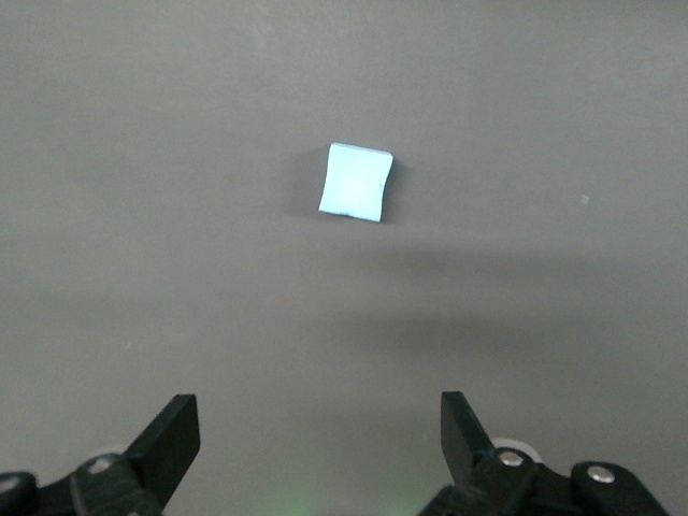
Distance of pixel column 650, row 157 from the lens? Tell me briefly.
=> Estimated at 42.3 centimeters.
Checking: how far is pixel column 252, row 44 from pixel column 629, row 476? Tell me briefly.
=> Approximately 44.2 centimeters.
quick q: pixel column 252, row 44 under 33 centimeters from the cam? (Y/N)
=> N
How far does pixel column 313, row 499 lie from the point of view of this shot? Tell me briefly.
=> Close to 56.7 centimeters.
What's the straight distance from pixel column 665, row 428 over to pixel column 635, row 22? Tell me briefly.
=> About 46.4 centimeters.
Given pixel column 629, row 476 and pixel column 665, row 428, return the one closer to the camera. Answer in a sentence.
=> That's pixel column 629, row 476.
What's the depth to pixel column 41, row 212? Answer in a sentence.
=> I'd say 46.9 centimeters.
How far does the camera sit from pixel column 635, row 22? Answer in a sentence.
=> It's roughly 39.0 centimeters from the lens.
